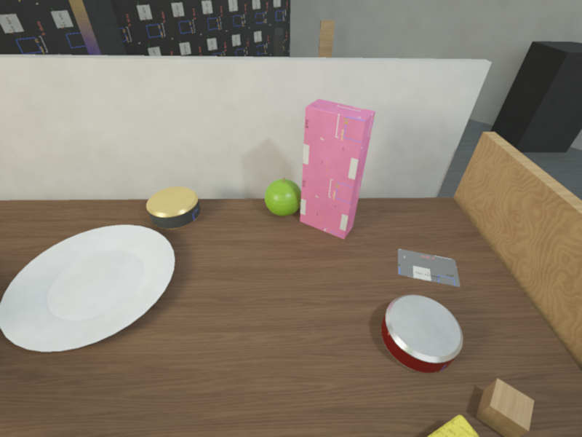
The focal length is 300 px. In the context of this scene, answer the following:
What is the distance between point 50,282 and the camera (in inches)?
16.48

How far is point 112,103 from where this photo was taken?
1.723ft

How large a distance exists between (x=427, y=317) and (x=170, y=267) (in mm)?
343

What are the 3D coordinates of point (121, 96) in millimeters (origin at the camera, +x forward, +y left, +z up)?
(518, 291, 209)

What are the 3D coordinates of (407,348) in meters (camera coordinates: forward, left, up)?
(0.325, -0.126, -0.140)

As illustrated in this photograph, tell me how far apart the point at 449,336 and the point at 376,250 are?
0.563 ft

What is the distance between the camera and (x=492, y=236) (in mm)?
500

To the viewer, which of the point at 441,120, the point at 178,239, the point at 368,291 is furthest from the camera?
the point at 441,120

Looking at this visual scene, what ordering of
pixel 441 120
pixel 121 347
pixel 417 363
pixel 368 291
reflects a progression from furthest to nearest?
pixel 441 120 > pixel 368 291 > pixel 121 347 > pixel 417 363

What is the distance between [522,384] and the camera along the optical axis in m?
0.331

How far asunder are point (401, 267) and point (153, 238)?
15.21 inches

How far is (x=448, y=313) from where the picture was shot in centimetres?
35.7

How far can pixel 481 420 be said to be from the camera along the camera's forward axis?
30.4 cm

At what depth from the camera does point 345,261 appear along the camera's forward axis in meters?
0.463

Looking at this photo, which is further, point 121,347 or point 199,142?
point 199,142

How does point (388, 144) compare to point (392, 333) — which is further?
point (388, 144)

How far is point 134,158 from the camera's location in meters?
0.595

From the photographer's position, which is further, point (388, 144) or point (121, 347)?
point (388, 144)

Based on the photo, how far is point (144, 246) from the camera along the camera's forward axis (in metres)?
0.467

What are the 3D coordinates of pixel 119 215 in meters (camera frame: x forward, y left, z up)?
(0.538, 0.306, 0.006)

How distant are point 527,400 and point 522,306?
0.507 ft

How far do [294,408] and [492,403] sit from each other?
7.52 inches

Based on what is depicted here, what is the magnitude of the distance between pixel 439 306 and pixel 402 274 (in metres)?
0.085
